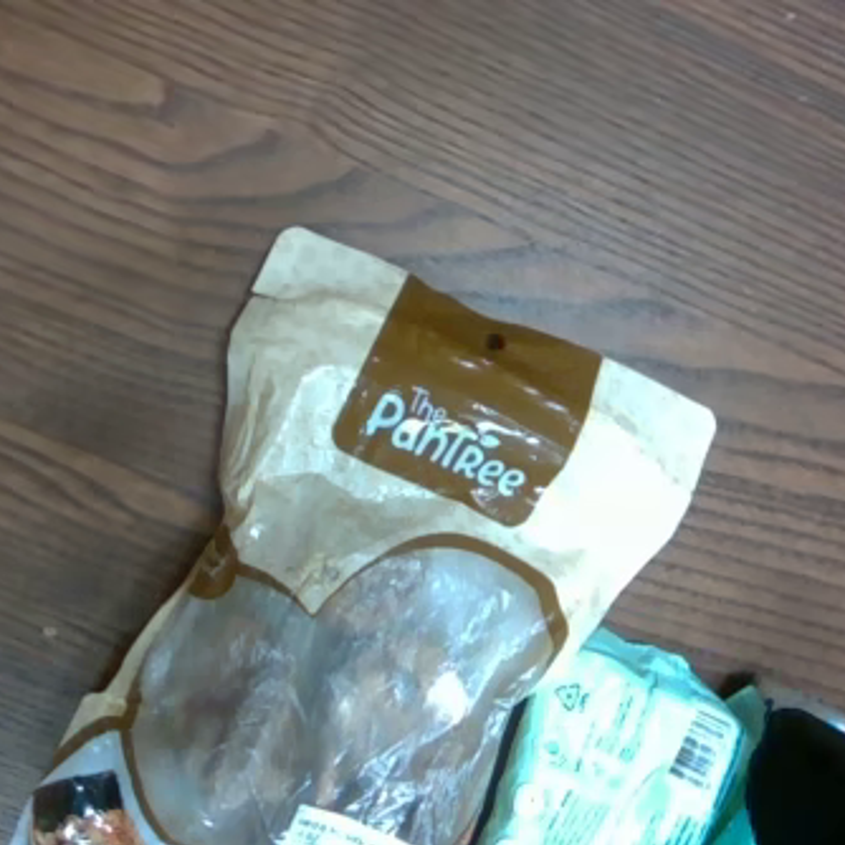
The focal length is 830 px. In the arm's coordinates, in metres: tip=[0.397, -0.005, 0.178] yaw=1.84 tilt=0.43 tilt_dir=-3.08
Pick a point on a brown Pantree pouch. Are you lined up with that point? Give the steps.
Brown Pantree pouch: at (464, 466)
Going straight down, the gripper lands at: (288, 553)
Offset right in the picture: about 0.054 m
Offset up in the picture: about 0.026 m
Picture right, in the arm's axes = (cos(yaw), sin(yaw)) = (cos(1.84), sin(1.84)) = (-0.266, 0.964)
Picture up, in the arm's axes = (-sin(yaw), cos(yaw)) = (-0.964, -0.266)
Move = offset right * picture right + offset up * picture up = 0.054 * (-0.266, 0.964) + 0.026 * (-0.964, -0.266) = (-0.039, 0.045) m
New position = tip + move = (0.397, -0.005) + (-0.039, 0.045) = (0.358, 0.040) m
Length of the move = sqrt((-0.039)^2 + 0.045^2) = 0.060 m
Lined up (within 0.02 m)? 0.060 >= 0.02, so no
